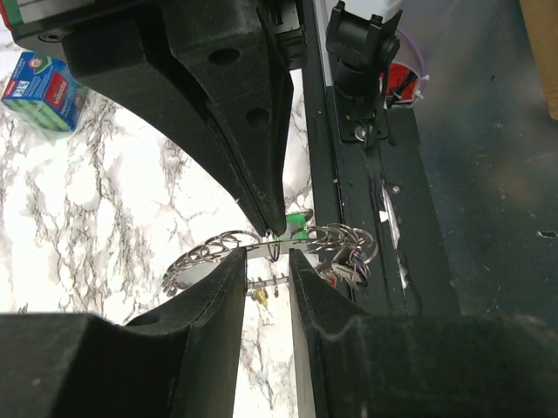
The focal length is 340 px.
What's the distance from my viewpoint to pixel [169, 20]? 0.078 meters
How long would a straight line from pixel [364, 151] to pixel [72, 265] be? 0.431 meters
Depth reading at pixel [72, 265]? 0.450 meters
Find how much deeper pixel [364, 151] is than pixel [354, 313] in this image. 0.415 meters
